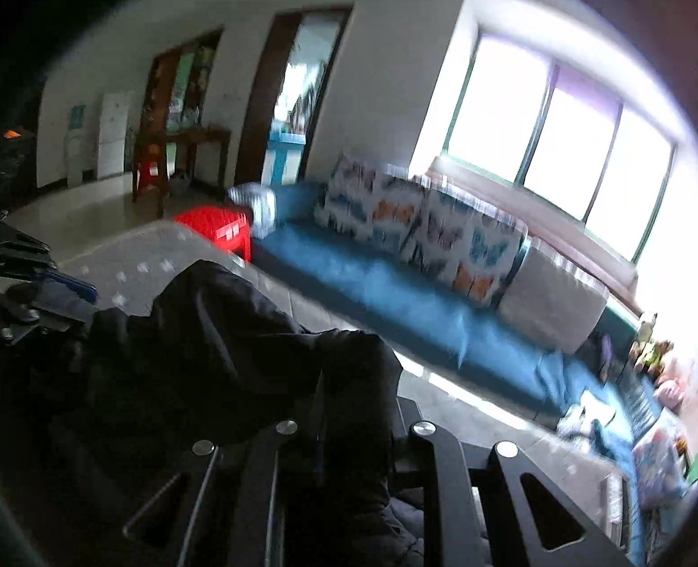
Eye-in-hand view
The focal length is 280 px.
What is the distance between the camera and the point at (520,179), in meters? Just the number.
1.503
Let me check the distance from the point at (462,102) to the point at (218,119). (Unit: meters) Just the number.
1.864
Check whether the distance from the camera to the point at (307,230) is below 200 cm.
Yes
